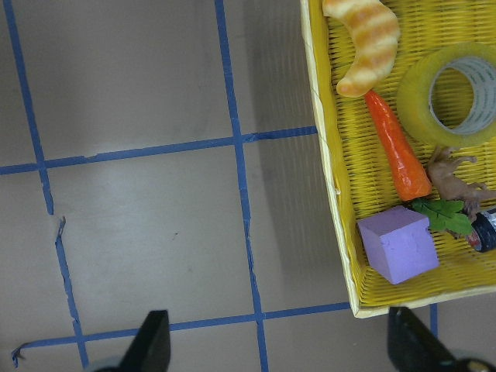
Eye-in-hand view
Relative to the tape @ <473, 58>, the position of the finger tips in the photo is lower.
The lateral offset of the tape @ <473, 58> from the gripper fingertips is 22.0 cm to the right.
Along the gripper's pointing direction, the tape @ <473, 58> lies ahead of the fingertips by 23.6 cm.
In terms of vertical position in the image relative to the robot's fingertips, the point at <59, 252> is further up.
